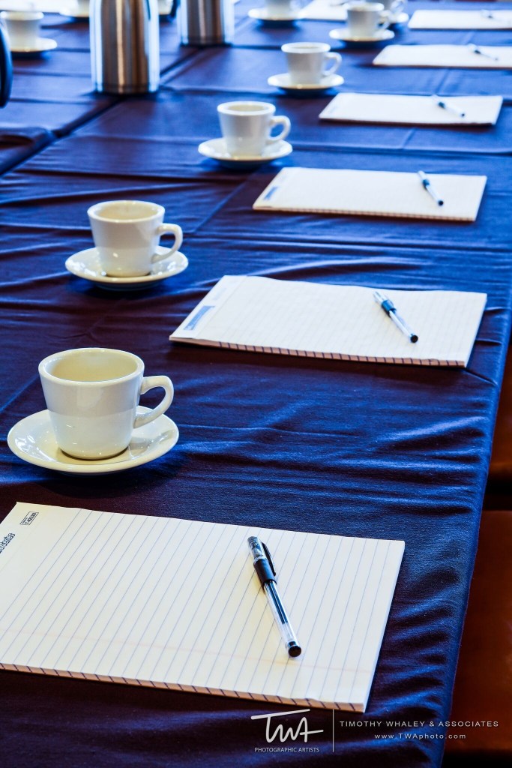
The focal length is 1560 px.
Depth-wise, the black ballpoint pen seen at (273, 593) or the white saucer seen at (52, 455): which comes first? The black ballpoint pen.
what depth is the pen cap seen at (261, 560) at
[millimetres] Approx. 1194 mm.
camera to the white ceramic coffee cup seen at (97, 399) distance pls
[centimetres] Approx. 129.9 cm.
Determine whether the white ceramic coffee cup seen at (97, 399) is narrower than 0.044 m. No.
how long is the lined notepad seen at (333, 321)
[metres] Approx. 0.300 m.
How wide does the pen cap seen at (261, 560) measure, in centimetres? Approx. 1.3 cm.
